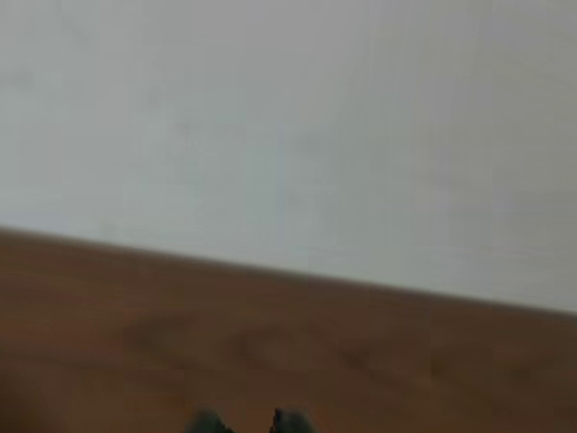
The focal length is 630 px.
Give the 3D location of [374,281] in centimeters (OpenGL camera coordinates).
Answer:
(8.6, -6.7, -64.4)

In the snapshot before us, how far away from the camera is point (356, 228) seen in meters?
0.592

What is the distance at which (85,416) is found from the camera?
0.419 m

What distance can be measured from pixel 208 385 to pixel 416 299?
0.287 meters

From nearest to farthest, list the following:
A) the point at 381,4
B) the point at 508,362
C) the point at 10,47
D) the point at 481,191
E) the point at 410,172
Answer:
the point at 10,47
the point at 381,4
the point at 410,172
the point at 481,191
the point at 508,362

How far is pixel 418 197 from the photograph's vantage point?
23.03 inches

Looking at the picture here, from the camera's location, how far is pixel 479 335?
68.3 centimetres

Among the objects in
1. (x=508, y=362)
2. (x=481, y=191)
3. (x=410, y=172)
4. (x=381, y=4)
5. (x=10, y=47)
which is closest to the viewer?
(x=10, y=47)

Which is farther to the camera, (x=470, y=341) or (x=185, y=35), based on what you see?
(x=470, y=341)

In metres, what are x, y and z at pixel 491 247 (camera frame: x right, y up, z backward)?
(0.206, -0.032, -0.653)

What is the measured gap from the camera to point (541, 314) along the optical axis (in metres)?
0.751

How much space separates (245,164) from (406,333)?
0.251 meters

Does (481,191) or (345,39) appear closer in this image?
(345,39)

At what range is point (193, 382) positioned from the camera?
1.572 feet

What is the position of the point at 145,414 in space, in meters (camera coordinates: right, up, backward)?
(-0.103, -0.142, -0.440)

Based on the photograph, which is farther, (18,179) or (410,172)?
(410,172)

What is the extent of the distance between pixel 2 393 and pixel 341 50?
343 millimetres

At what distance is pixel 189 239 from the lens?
55.4 cm

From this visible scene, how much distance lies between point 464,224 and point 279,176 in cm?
20.4

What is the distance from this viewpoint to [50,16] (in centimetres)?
41.0

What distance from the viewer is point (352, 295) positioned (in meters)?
0.647

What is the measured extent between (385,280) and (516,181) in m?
0.157

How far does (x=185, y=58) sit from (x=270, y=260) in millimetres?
220
